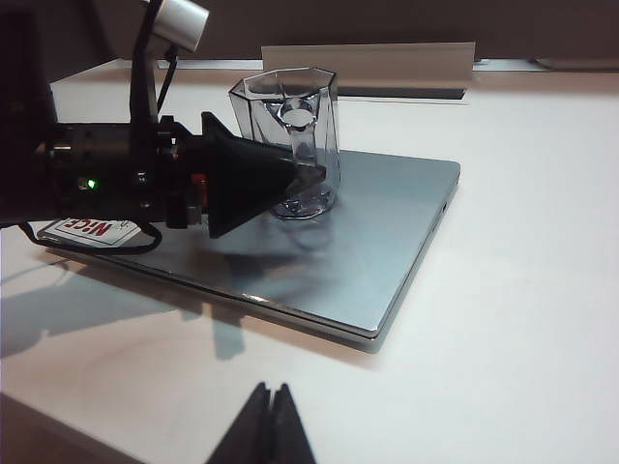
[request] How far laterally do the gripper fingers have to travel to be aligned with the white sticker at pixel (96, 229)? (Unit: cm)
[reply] Relative to the jaws, the side-to-side position of the white sticker at pixel (96, 229) is 18.8 centimetres to the left.
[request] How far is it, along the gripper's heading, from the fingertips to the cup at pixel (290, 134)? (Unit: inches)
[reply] The remaining forward travel before the fingers are even with the cup at pixel (290, 134) is 9.0 inches.
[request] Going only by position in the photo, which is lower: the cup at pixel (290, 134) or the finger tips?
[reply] The finger tips are lower in the photo.
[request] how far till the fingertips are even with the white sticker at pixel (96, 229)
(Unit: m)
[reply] Ignoring sideways offset, the white sticker at pixel (96, 229) is ahead of the fingertips along the gripper's axis by 0.263 metres.
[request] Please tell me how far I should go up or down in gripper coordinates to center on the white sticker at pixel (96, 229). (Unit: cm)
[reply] The gripper's vertical error to the white sticker at pixel (96, 229), expressed in its own frame, is 11.9 centimetres down.
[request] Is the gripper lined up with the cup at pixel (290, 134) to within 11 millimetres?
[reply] No.
